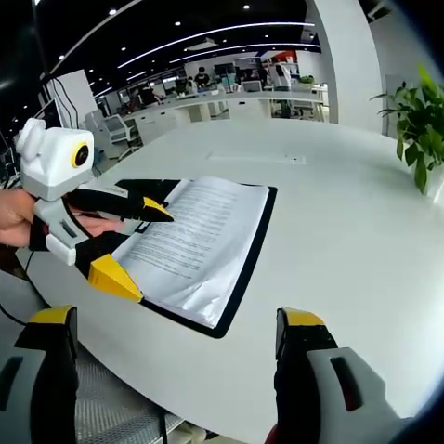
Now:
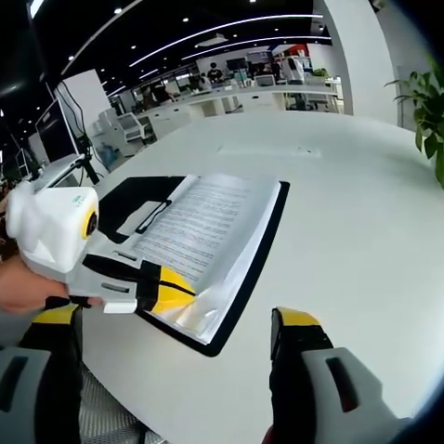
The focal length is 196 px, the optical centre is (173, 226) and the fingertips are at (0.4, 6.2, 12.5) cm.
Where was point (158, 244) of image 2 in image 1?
[159, 240]
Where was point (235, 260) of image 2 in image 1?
[232, 254]
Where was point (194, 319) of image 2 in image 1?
[200, 304]
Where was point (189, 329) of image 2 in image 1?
[197, 313]
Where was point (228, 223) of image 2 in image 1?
[222, 221]
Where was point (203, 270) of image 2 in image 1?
[203, 261]
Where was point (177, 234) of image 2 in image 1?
[176, 230]
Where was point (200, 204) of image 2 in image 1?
[195, 204]
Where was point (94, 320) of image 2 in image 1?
[98, 311]
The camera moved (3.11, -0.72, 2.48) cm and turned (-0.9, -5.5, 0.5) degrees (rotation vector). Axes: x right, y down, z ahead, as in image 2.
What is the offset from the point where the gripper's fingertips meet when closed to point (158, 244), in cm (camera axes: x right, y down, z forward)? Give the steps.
Same point in image 1: (159, 240)
Lens distortion: small
Corrected for the turn = (159, 240) rotated by (0.9, 5.5, -0.5) degrees = (178, 237)
Shift in x = 178 - 158 = 20 px
Pixels from centre = 178 - 173 = 5 px
Depth = (focal length × move right - pixels from centre × move ahead) / shift = (196 × 3.11 - 5 × 2.48) / 20 = (609.56 - 12.4) / 20 = 597.16 / 20 = 29.9 cm
Right of the camera = (x - centre x) × depth / focal length = (158 - 173) × 29.9 / 196 = -2.3 cm
Down from the camera = (y - centre y) × depth / focal length = (244 - 226) × 29.9 / 196 = 2.7 cm
Offset = (right, down, depth) - fingertips = (-2.3, 2.7, 29.9) - (0.4, 6.2, 12.5) = (-2.7, -3.5, 17.4) cm
Would closing now pinch that exact spot? no
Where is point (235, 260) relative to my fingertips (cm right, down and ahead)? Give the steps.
Same point in image 1: (232, 254)
Lens distortion: small
Corrected for the turn = (232, 254) rotated by (0.9, 5.5, -0.5) degrees = (253, 251)
Shift in x = 253 - 235 = 18 px
Pixels from centre = 253 - 173 = 80 px
Depth = (focal length × move right - pixels from centre × move ahead) / shift = (196 × 3.11 - 80 × 2.48) / 18 = (609.56 - 198.4) / 18 = 411.16 / 18 = 22.8 cm
Right of the camera ≈ 7.6 cm
Down from the camera ≈ 4.1 cm
Offset = (right, down, depth) - fingertips = (7.6, 4.1, 22.8) - (0.4, 6.2, 12.5) = (7.2, -2.1, 10.3) cm
Would closing now pinch that exact spot? no
